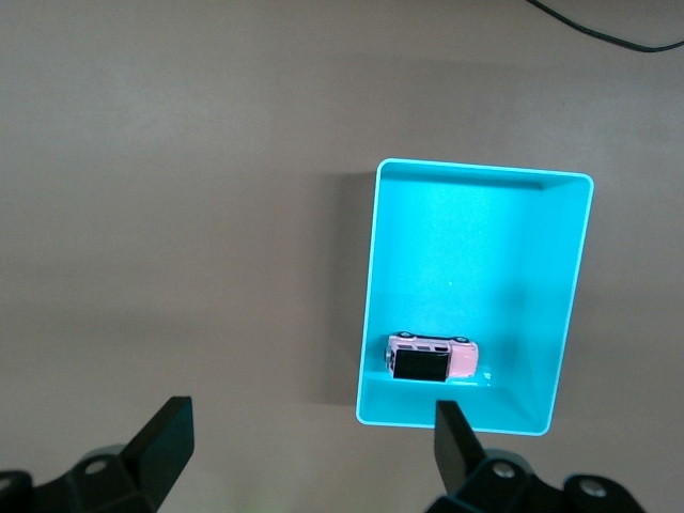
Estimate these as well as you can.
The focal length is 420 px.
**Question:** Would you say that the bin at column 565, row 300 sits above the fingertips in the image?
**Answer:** yep

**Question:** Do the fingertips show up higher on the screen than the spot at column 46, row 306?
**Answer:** nope

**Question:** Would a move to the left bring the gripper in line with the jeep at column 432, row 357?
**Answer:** nope

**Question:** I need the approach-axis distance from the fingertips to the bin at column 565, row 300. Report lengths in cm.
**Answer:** around 32.0 cm

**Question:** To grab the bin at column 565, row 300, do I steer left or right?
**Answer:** right

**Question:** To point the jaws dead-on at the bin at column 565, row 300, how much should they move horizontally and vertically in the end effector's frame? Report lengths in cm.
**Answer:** 27.6 cm right; 2.8 cm down

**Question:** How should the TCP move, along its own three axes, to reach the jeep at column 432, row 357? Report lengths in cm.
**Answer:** 12.6 cm right; 10.8 cm down; 35.2 cm forward

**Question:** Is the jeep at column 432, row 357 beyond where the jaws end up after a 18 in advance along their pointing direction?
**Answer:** nope

